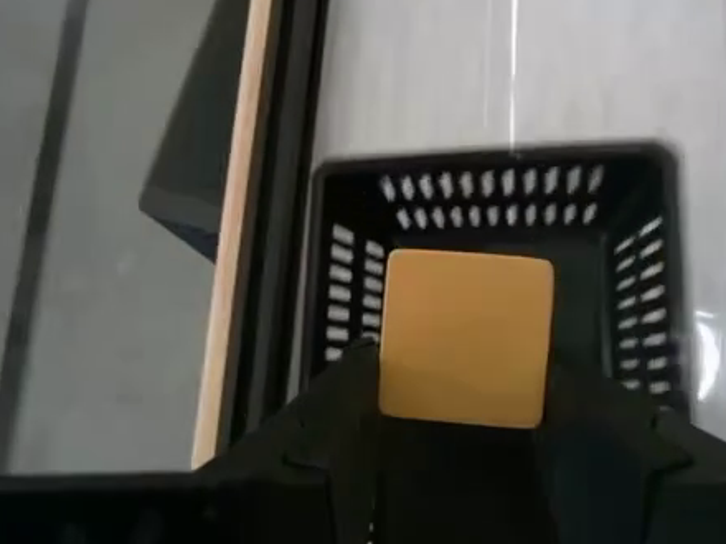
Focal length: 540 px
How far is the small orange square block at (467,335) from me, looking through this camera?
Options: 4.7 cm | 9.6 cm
9.6 cm

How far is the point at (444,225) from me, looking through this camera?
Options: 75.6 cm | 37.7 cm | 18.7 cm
18.7 cm

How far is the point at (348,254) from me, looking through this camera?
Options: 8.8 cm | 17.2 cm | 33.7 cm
17.2 cm

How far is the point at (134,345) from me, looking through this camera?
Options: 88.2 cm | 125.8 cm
125.8 cm

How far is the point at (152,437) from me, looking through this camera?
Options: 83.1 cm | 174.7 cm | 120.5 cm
120.5 cm

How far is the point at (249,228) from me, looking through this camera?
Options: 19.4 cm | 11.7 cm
19.4 cm

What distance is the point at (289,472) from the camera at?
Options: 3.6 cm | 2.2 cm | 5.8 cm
5.8 cm

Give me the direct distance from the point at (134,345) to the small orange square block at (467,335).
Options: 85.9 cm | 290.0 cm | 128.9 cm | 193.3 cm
128.9 cm

